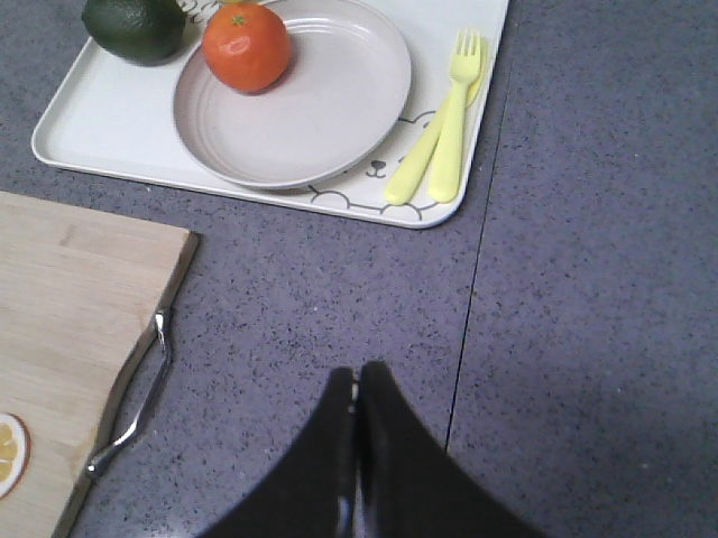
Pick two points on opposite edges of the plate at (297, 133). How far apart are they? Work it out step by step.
Physical size ≈ 20.4 cm
Opposite edges: (195, 158), (394, 28)
Size in the image = √((394 - 195)² + (158 - 28)²) = 238 px
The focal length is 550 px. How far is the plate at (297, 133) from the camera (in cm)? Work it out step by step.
Depth = focal length × physical size / size in the image = 550 × 20.4 / 238 = 47.1 cm
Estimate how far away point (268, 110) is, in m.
0.475
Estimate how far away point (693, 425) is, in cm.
32.5
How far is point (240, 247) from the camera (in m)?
0.423
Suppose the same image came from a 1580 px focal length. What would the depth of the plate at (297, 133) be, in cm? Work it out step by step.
Depth = focal length × physical size / size in the image = 1580 × 20.4 / 238 = 135.4 cm
